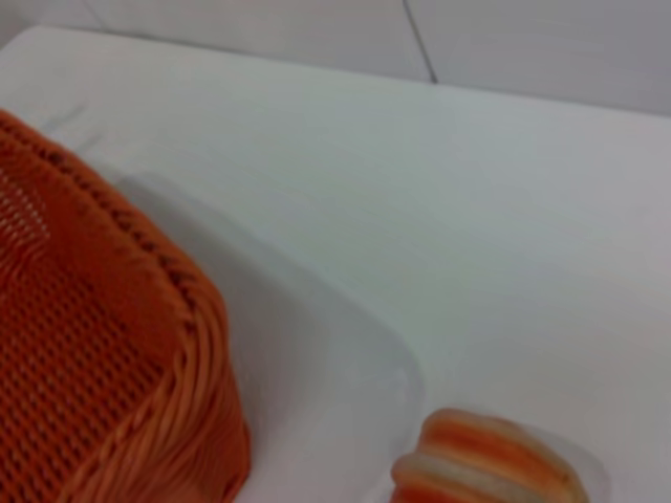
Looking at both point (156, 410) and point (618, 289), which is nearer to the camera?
point (156, 410)

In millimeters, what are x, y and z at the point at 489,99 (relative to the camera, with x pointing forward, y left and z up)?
(330, -76, 80)

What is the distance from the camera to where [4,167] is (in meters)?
0.365

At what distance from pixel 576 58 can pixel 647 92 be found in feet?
0.109

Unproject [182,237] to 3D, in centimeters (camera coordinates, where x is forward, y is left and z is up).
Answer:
(36.7, 9.2, 0.9)

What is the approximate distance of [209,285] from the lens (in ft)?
0.650

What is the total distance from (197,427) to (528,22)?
21.8 centimetres

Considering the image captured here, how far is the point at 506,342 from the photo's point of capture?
0.801 feet

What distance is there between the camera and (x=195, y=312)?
0.191 metres

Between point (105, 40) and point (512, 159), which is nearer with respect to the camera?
point (512, 159)

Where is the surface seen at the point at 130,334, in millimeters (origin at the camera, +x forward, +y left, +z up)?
(326, 108, -42)

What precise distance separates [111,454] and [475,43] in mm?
245

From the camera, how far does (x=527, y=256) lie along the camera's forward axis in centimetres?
26.4

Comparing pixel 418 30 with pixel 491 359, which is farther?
pixel 418 30

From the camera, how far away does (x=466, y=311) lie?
26.0 cm

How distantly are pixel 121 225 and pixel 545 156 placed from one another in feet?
0.613

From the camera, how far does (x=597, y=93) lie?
0.289 meters

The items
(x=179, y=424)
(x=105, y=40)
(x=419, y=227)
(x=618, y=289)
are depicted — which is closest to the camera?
(x=179, y=424)

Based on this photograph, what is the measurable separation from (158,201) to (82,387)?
0.431 ft

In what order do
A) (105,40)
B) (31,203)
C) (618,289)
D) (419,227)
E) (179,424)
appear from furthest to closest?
(105,40) > (31,203) > (419,227) > (618,289) > (179,424)

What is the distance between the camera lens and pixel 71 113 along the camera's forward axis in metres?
0.529

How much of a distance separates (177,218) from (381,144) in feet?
0.429

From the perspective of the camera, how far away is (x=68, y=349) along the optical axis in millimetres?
333
